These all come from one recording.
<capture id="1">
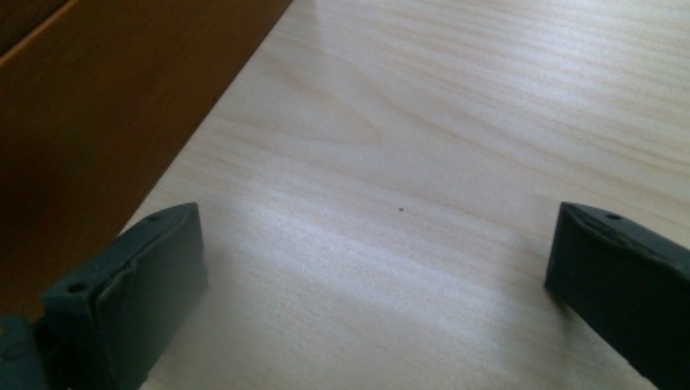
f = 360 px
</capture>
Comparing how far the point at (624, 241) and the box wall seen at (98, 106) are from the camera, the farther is the box wall seen at (98, 106).
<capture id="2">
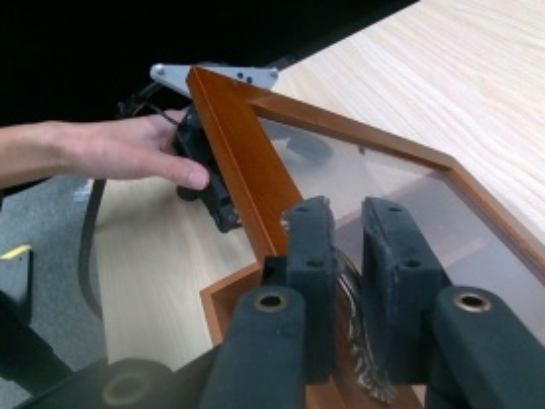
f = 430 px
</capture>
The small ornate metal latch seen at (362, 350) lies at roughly 3.7 inches from the camera.
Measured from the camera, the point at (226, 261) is 15.0 inches away.
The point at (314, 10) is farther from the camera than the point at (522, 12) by 13.5 inches.
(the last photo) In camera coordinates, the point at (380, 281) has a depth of 3.3 inches.
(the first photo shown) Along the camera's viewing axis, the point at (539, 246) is 4.2 inches out.
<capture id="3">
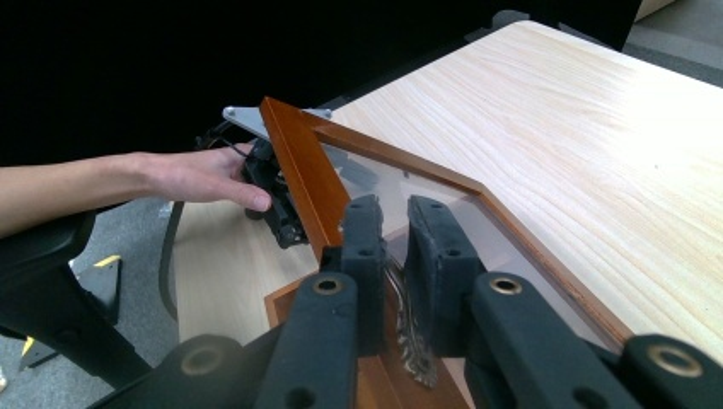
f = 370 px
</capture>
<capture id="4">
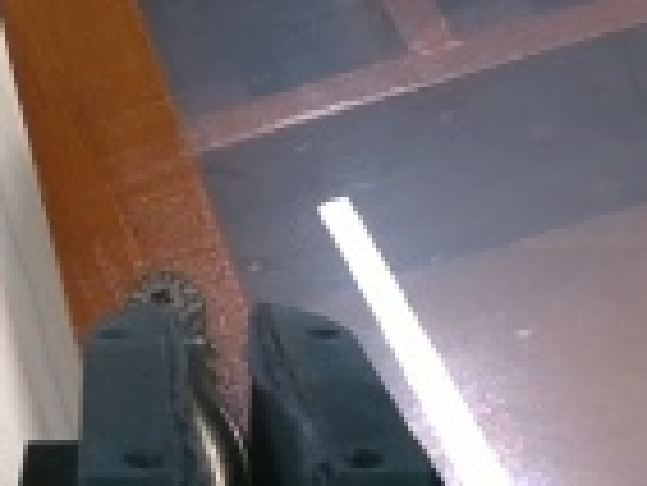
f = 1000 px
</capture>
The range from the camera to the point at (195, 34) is 8.1 inches.
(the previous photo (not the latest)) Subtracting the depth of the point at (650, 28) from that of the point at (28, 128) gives -38.4 inches.
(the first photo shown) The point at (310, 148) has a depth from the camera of 4.9 inches.
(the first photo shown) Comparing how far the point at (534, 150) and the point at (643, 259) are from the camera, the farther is the point at (534, 150).
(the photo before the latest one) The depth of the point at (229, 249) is 16.5 inches.
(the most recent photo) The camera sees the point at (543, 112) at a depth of 8.1 inches.
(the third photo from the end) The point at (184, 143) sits 13.5 inches from the camera.
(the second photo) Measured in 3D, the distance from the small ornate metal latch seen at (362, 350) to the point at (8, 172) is 14.5 inches.
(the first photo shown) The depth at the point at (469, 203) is 4.5 inches.
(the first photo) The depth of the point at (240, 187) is 4.7 inches.
